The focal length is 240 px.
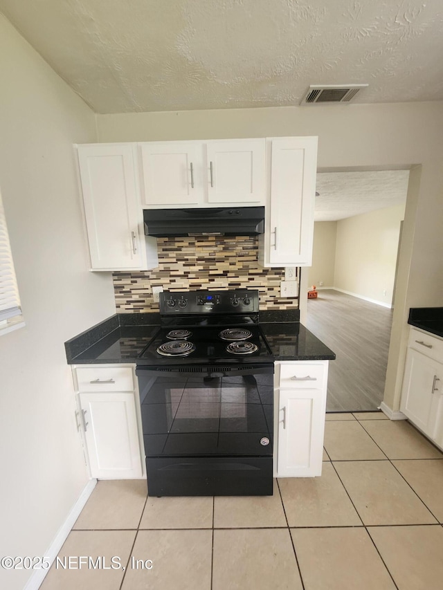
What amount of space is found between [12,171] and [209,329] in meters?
1.42

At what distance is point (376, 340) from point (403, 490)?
109 inches

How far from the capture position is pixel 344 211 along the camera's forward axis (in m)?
6.57

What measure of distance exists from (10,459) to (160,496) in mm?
925

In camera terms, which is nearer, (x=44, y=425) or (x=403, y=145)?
(x=44, y=425)

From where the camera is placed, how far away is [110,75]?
4.52ft

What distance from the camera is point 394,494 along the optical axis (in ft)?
4.90

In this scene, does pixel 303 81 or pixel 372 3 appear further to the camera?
pixel 303 81

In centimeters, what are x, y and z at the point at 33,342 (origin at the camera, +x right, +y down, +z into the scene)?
(-92, 23, 115)

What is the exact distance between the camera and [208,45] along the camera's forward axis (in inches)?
46.8

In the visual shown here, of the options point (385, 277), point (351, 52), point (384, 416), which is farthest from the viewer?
point (385, 277)

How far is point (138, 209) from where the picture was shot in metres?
1.58

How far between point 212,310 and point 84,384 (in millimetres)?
973

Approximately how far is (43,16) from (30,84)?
28 cm

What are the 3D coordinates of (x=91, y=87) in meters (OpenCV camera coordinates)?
(-0.81, -1.29, 1.47)

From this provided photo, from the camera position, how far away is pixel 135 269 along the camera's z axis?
167 cm

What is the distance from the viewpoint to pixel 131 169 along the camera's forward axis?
1.53 meters

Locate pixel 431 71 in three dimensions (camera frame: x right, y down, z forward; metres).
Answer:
(1.25, -1.33, 1.41)

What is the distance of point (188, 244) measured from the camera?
1900 millimetres

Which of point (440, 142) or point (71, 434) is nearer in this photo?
point (71, 434)

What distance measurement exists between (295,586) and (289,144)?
90.9 inches

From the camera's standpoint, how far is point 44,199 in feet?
4.13

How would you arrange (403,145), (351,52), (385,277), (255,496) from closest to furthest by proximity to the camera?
(351,52), (255,496), (403,145), (385,277)
